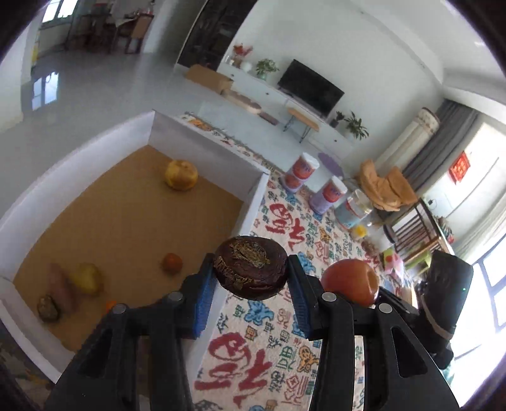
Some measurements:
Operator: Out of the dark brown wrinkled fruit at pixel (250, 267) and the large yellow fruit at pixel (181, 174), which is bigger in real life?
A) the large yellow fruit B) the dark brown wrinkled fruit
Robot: A)
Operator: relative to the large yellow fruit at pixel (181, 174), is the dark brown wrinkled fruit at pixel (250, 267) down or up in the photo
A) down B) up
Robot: A)
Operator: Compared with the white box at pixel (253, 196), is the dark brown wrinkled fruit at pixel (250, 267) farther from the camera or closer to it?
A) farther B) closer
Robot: B)
